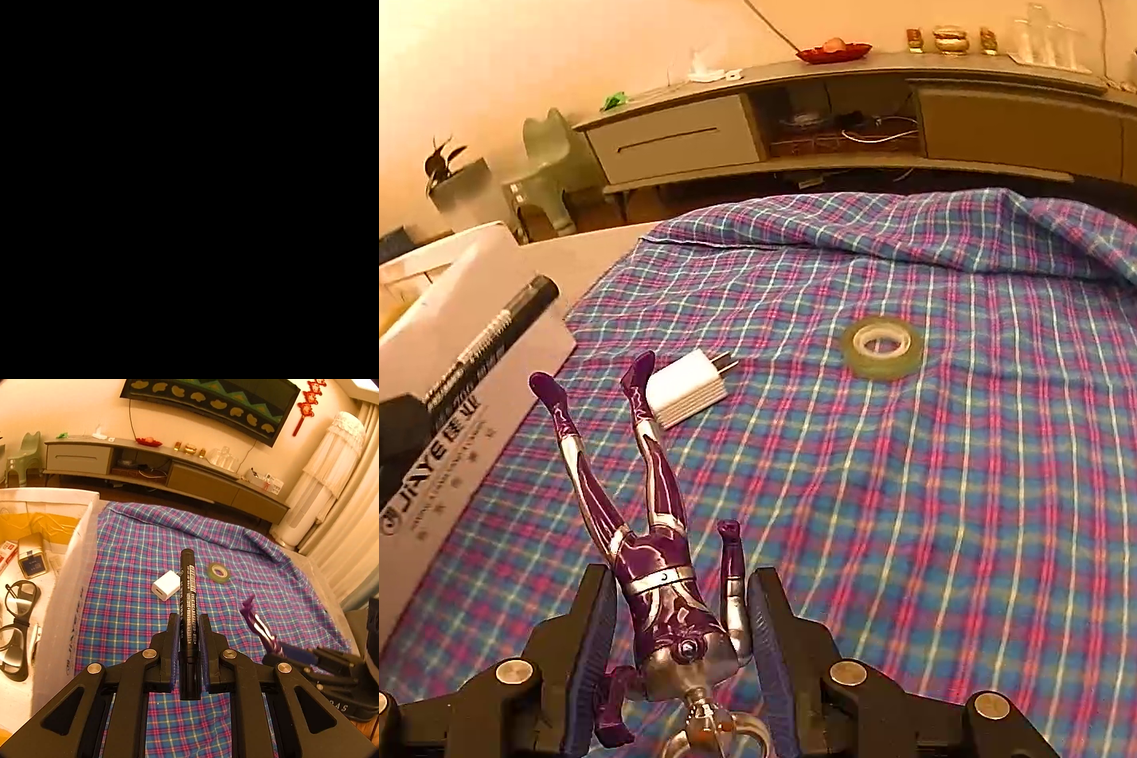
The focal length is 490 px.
Compute the depth of the plaid cloth at 1039,511 in camera coordinates. (Unit: millimetres)
Answer: 197
Measure how far the plaid cloth at 1039,511 and the marker at 473,360 are from each other. (Unit: millimetres)
Answer: 253
For this image, determine the depth of the marker at 473,360. (Unit: millimetres)
Answer: 166
Estimate how far from the lens the surface at 862,345 is. (Unit: millimetres)
Answer: 295
the depth at the surface at 748,312 in millimetres?
Answer: 351
